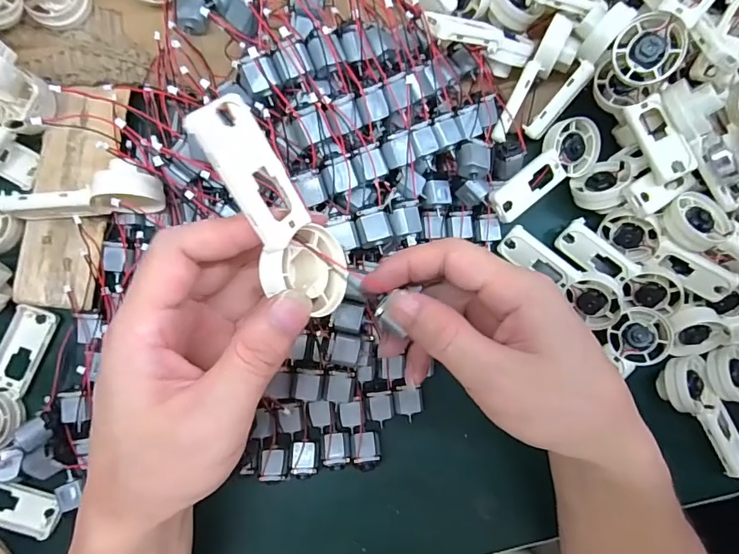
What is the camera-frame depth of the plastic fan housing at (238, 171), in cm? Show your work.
Edges: (217, 98), (326, 315)
Real size across the line of sight: about 10.0 cm
Size in pixels = sqrt((326 - 217)^2 + (315 - 98)^2) = 243 px
Focal length: about 460 px
Distance from the camera = focal length * real size / size in pixels = 460 * 10.0 / 243 = 18.9 cm
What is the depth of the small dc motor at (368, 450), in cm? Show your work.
Edges: (366, 431), (366, 470)
Real size across the line of sight: about 2.5 cm
Size in pixels = 470 - 431 = 39 px
Distance from the camera = focal length * real size / size in pixels = 460 * 2.5 / 39 = 29.5 cm
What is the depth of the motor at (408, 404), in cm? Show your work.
Edges: (411, 387), (411, 422)
Real size across the line of sight: about 2.3 cm
Size in pixels = 422 - 387 = 35 px
Distance from the camera = focal length * real size / size in pixels = 460 * 2.3 / 35 = 30.2 cm
